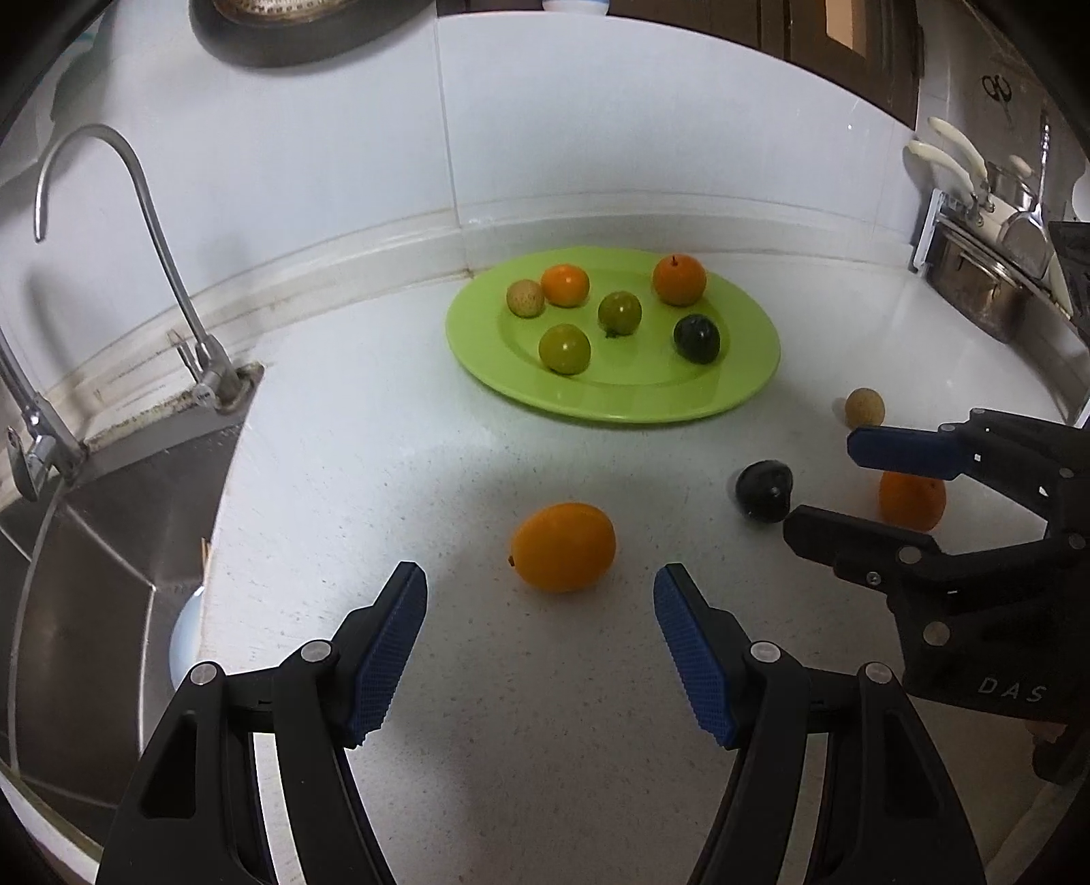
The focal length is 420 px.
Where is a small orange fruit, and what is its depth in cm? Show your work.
Location: (565, 545)
Opposite edges: (511, 547), (615, 547)
Span in the image = 615 − 511 = 104 px
Physical span ≈ 3.7 cm
Depth = focal length × physical span ÷ span in the image = 420 × 3.7 ÷ 104 = 14.9 cm
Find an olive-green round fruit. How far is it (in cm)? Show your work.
Location: (562, 348)
Opposite edges: (539, 349), (590, 349)
Span in the image = 590 − 539 = 51 px
Physical span ≈ 2.8 cm
Depth = focal length × physical span ÷ span in the image = 420 × 2.8 ÷ 51 = 23.1 cm
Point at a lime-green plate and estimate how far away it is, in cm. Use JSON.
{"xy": [637, 379], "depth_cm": 23.0}
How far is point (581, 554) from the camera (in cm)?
14.0
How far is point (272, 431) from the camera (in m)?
0.23
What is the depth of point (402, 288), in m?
0.34
